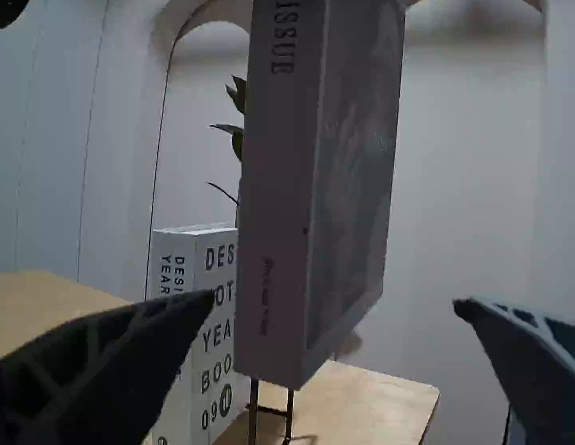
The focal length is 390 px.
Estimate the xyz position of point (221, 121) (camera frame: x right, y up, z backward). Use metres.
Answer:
(-0.376, 0.553, -2.162)

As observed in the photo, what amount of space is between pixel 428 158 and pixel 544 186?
19.60 inches

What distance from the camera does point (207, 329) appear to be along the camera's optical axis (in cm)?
38.5

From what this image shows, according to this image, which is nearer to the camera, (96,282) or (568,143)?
(568,143)

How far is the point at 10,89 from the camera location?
1985mm

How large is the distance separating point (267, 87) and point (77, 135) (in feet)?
8.498

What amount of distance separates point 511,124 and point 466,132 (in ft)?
0.588

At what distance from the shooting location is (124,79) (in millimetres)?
2294

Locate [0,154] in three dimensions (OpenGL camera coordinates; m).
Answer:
(-1.538, 0.342, -1.997)

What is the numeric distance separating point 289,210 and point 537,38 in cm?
167.9

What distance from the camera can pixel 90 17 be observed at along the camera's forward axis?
2.298m

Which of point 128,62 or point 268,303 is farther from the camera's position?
point 128,62

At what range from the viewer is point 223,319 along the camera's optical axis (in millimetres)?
415

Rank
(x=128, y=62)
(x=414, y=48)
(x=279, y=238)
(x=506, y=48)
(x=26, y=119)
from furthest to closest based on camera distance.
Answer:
(x=128, y=62)
(x=26, y=119)
(x=414, y=48)
(x=506, y=48)
(x=279, y=238)

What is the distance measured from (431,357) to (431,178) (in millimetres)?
760

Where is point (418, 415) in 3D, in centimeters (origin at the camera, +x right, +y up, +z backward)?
(18.0, -27.7, -53.2)

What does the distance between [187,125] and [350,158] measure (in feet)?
7.348

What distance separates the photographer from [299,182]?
186mm

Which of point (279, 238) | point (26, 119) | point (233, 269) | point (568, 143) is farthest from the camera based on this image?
point (26, 119)

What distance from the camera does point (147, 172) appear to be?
93.38 inches

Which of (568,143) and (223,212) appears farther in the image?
(223,212)

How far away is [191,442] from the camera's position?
0.366 meters

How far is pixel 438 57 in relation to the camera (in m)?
1.555
